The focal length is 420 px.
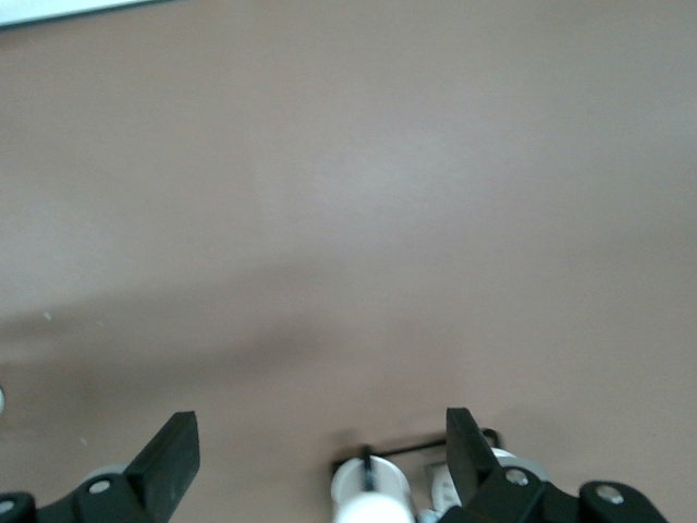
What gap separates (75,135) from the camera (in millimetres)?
552

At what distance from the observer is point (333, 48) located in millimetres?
553

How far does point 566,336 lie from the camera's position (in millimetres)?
607

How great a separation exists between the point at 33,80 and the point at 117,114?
0.113 m

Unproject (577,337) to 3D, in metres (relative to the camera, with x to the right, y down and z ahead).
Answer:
(0.328, 0.107, 0.607)

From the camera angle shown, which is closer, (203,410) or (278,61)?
(278,61)

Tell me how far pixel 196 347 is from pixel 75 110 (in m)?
0.352

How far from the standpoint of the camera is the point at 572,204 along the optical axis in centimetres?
58.7

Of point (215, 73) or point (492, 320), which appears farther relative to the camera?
point (492, 320)

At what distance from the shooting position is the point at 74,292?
0.574 metres

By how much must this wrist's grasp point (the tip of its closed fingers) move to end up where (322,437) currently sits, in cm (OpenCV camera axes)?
(-3.0, 19.3, 44.5)

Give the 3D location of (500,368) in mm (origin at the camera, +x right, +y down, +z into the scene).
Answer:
(216, 153, 608)

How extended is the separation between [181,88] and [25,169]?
0.768ft

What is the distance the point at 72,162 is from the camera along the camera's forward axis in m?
0.556

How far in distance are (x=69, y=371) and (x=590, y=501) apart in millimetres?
673

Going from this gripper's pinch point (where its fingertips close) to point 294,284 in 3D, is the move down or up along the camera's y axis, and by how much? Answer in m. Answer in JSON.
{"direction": "up", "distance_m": 0.030}

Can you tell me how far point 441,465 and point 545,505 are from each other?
57.0cm

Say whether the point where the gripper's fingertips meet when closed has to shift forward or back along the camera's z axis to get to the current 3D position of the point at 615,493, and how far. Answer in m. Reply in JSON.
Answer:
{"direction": "back", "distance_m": 0.070}

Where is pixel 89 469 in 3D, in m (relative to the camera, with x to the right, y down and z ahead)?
(-0.376, 0.296, 0.599)

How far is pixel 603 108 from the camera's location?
57.4 centimetres

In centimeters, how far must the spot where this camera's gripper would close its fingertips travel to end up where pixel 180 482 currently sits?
5.4

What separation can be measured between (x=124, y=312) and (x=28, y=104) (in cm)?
29.8

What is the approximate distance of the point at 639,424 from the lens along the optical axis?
625 millimetres

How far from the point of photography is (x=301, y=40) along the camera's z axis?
0.550 meters
